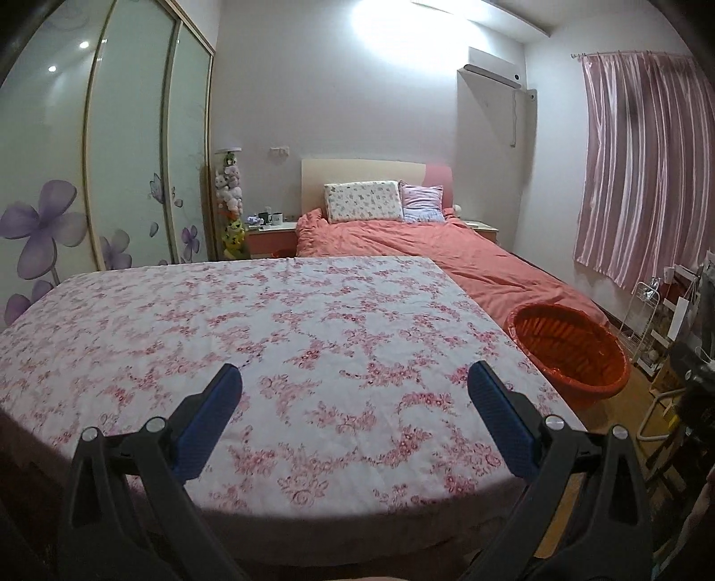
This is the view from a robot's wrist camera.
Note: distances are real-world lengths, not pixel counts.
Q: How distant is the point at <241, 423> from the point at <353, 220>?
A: 211.7 cm
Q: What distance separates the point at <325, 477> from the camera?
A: 18.8 cm
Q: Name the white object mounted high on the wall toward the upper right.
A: An air conditioner
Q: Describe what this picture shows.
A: A bedroom seen from behind two dark gripper fingers, with a floral-covered surface in front, a bed with coral bedding behind it, sliding wardrobe doors on the left and a pink curtain on the right.
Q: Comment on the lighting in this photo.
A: A bright glare washes out the top of the back wall, while the bottom corners are dark.
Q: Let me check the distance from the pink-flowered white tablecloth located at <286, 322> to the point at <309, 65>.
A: 259.6 cm
